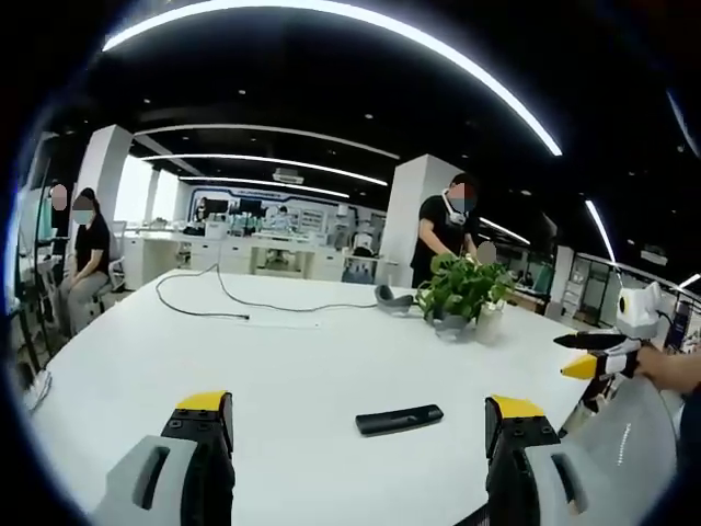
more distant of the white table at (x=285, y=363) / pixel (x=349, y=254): pixel (x=349, y=254)
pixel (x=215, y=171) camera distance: 3.73 metres
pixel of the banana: banana not found
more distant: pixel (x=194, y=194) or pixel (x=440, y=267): pixel (x=194, y=194)
